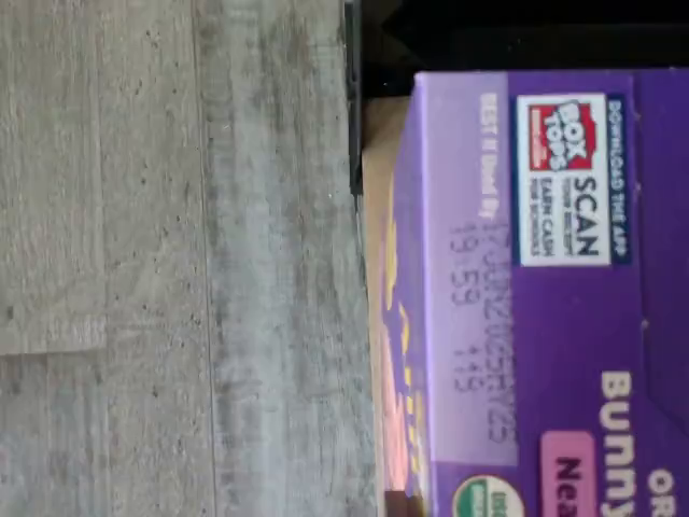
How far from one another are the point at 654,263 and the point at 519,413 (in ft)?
0.094

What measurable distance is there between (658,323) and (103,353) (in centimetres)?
32.9

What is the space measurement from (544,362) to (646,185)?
29mm

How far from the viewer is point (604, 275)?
0.305 ft

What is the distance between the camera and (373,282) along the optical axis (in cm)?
29.8

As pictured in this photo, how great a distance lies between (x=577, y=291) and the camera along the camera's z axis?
0.093 m

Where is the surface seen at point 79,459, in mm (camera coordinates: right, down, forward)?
(-151, 104, 360)

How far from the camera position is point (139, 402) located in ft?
1.188

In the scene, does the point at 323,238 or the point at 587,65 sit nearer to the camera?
the point at 587,65

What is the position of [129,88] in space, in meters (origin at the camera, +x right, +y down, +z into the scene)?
(-0.128, -0.103, 0.373)

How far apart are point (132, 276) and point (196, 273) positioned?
0.035 meters

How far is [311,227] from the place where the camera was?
37.0 centimetres

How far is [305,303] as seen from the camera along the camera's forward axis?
36.8 cm

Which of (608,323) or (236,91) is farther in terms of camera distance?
(236,91)

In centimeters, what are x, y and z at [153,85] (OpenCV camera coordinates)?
(-11.5, -10.5, 37.4)

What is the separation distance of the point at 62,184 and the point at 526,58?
0.861ft

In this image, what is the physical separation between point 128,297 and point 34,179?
0.086 meters

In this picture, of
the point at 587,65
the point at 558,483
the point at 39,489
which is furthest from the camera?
the point at 39,489

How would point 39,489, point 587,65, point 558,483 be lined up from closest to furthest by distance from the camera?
1. point 558,483
2. point 587,65
3. point 39,489

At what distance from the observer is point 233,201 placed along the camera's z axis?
1.215ft

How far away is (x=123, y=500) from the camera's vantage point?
35.9 cm

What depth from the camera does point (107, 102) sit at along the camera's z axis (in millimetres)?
372

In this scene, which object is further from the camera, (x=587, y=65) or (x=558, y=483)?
(x=587, y=65)
